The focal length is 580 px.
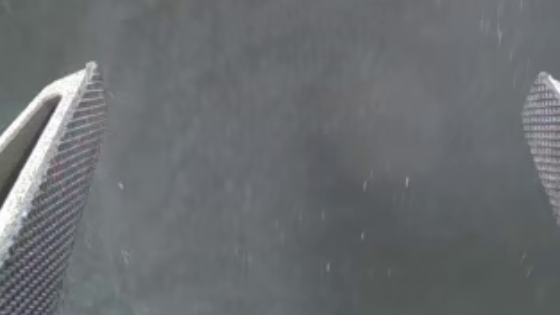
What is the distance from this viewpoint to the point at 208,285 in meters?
0.216

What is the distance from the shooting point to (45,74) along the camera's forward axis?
0.239 m

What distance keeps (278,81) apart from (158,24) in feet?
0.194

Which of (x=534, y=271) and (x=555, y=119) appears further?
(x=534, y=271)

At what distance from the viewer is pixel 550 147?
0.124 metres

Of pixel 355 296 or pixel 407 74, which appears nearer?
pixel 355 296

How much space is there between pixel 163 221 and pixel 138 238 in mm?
11

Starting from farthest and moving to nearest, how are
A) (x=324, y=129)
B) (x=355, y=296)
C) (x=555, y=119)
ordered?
(x=324, y=129) → (x=355, y=296) → (x=555, y=119)

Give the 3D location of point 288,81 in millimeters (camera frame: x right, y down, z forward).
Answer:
(4, -32, 245)

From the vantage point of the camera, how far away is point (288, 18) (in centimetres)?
25.5

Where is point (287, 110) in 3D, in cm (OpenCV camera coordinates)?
(0.3, -2.0, 24.1)

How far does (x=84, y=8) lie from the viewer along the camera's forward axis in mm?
252

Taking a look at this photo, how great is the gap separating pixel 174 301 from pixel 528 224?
13.9 centimetres

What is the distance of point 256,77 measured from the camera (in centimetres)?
24.5

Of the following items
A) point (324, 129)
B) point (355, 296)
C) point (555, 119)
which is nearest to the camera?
point (555, 119)

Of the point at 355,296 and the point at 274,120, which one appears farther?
the point at 274,120

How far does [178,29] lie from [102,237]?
0.094 m

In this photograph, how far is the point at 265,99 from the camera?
0.242 meters

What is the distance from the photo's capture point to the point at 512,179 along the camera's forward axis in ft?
0.771

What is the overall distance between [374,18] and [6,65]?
160 millimetres

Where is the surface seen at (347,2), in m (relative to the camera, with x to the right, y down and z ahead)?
(0.031, -0.070, 0.259)

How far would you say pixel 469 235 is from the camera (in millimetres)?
227

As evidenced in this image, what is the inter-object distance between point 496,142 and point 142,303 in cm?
15.3
